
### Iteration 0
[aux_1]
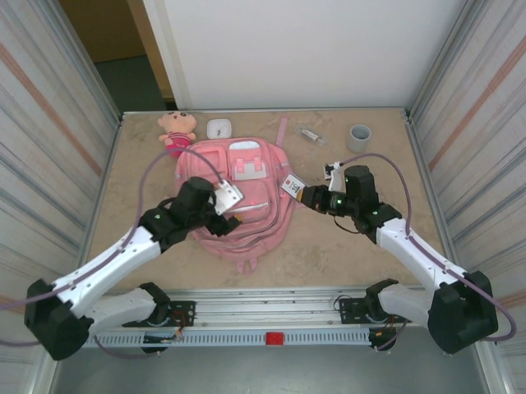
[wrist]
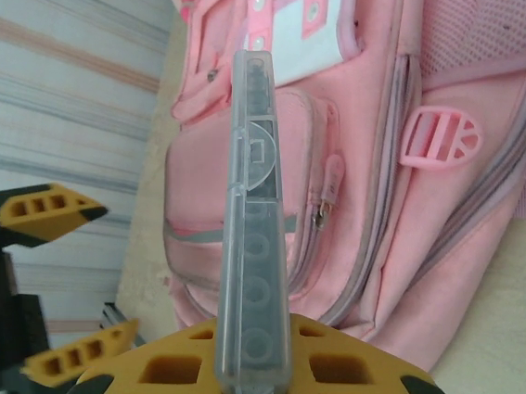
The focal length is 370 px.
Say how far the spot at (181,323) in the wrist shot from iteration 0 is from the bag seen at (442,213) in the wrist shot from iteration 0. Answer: approximately 26.6cm
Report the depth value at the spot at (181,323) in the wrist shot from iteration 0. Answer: approximately 35.4cm

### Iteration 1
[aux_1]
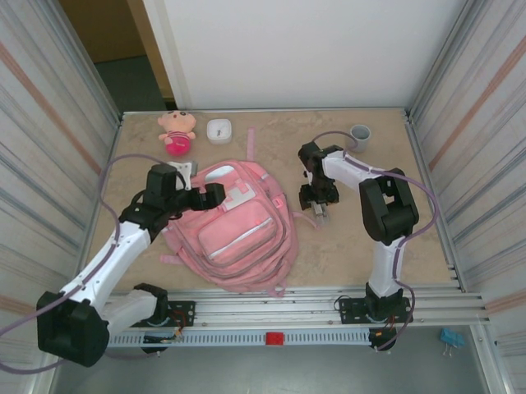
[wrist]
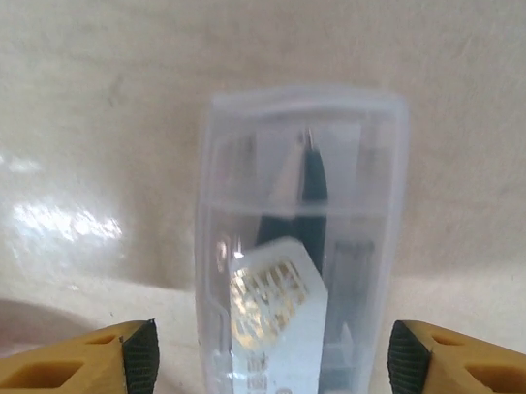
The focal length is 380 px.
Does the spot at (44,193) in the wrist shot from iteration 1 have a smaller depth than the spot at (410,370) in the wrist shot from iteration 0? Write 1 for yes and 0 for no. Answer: 0
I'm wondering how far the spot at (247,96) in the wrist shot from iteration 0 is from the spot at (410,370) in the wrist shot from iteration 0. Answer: approximately 7.2cm
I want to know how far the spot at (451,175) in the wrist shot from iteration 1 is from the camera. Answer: approximately 9.2cm
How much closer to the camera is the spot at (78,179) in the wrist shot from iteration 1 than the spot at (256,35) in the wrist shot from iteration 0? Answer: 20.0cm
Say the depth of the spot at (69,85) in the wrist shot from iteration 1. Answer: approximately 8.3cm
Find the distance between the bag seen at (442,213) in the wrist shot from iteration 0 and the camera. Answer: approximately 18.8cm
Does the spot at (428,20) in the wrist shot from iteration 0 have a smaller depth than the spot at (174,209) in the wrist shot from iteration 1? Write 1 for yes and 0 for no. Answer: 0
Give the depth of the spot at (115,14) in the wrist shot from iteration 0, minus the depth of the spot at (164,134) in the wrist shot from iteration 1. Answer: 62.3cm
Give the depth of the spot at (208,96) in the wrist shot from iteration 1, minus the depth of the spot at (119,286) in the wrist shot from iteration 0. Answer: -62.4cm
